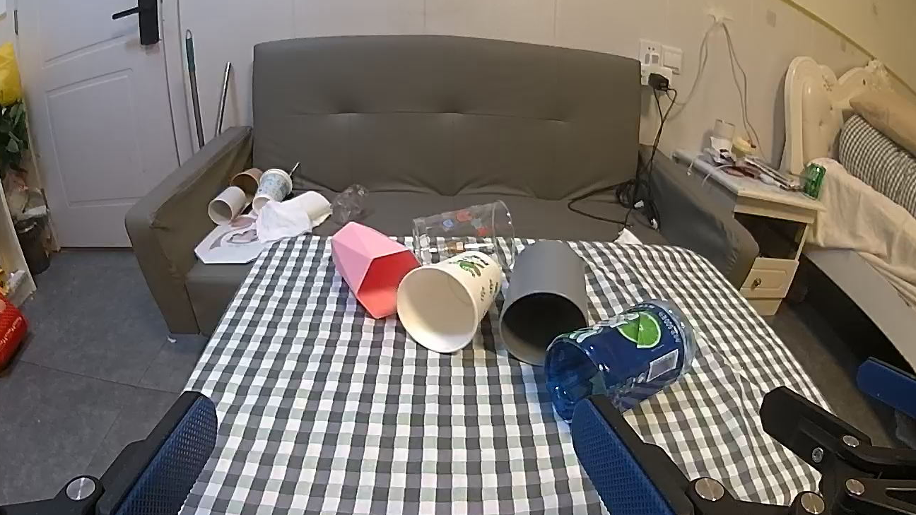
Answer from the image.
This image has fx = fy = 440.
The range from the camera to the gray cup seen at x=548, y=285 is 31.2 centimeters.
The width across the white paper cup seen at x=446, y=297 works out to 6.8 centimeters.
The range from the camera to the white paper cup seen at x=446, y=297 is 33.9 centimeters.
